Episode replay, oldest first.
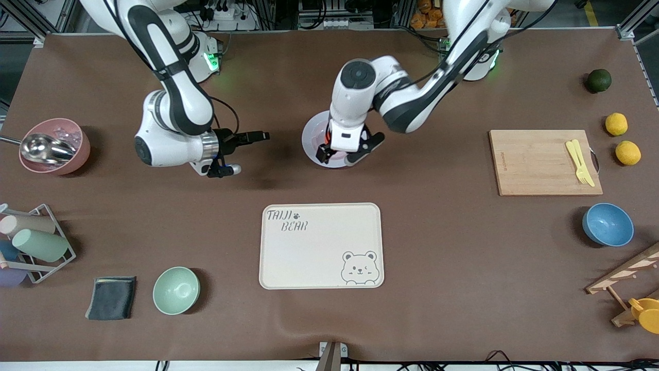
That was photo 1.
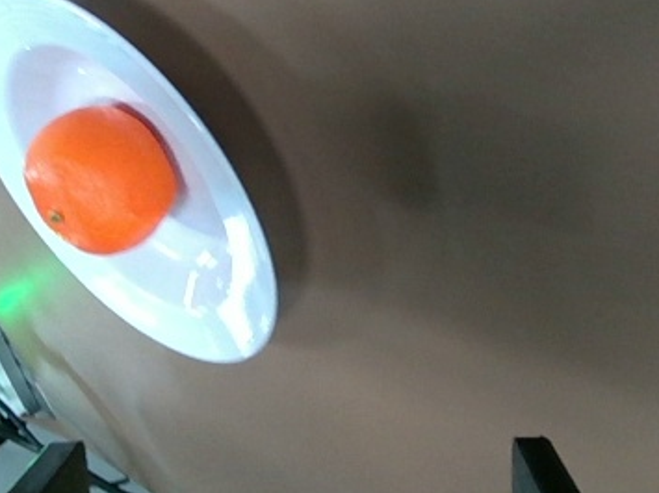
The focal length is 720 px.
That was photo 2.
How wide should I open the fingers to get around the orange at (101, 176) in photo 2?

2.8 inches.

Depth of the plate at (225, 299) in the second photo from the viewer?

14.7 inches.

